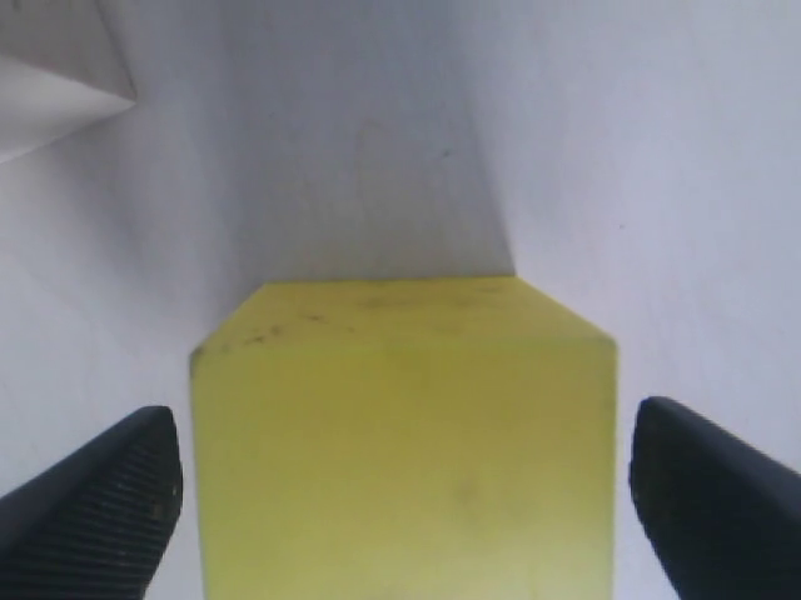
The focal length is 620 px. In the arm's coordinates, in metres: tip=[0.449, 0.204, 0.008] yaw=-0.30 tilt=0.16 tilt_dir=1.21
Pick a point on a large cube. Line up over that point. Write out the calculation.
Large cube: at (404, 438)
Where the gripper would land: (405, 448)
Offset right in the image ≈ -0.001 m
Offset up in the image ≈ 0.018 m
Image right, in the arm's axes = (cos(yaw), sin(yaw)) = (cos(-0.30), sin(-0.30)) = (0.955, -0.296)
Image up, in the arm's axes = (-sin(yaw), cos(yaw)) = (0.296, 0.955)
Move = offset right × image right + offset up × image up = -0.001 × (0.955, -0.296) + 0.018 × (0.296, 0.955) = (0.004, 0.017) m
Target = tip + move = (0.449, 0.204) + (0.004, 0.017) = (0.453, 0.221) m
Length of the move = √(0.004² + 0.017²) = 0.017 m
Lined up before moving (within 0.02 m)? 0.017 < 0.02, so yes
